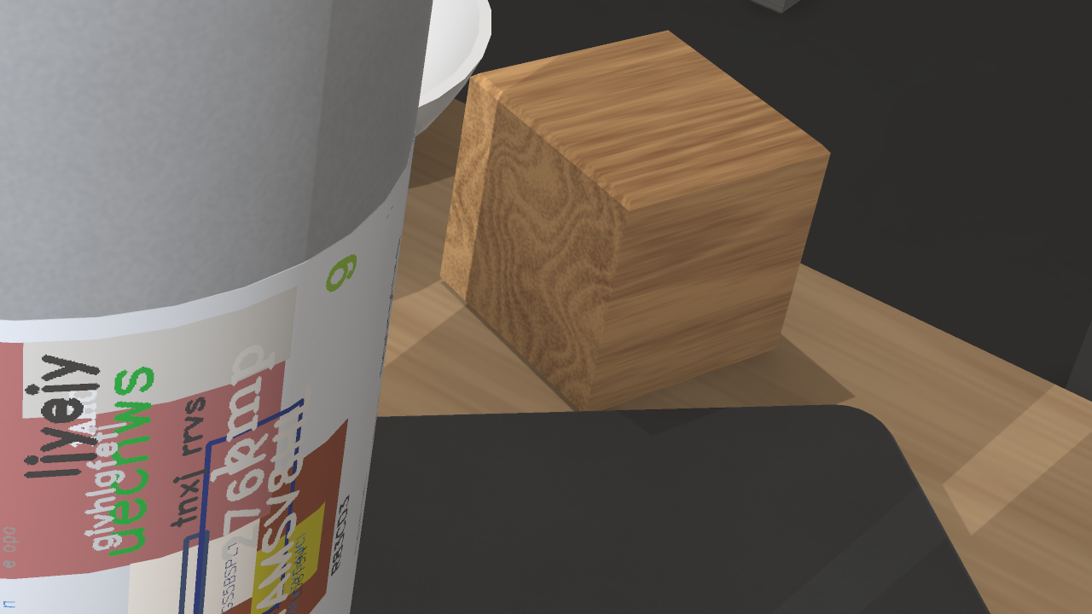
Question: Depth reading at the cube at (x=629, y=216)? Give it in millimetres.
Answer: Approximately 415 millimetres.

Question: Which has the lower depth value, the surface at (x=493, y=52) or the surface at (x=382, y=438)?
Answer: The surface at (x=382, y=438).

Question: How far into the scene is the surface at (x=817, y=210), counting from the camera? Give it in millimetres.
Answer: Approximately 2288 millimetres.

Question: In this picture, how far from the camera is the surface at (x=533, y=128)? Give it in millimetres.
Answer: Approximately 433 millimetres.

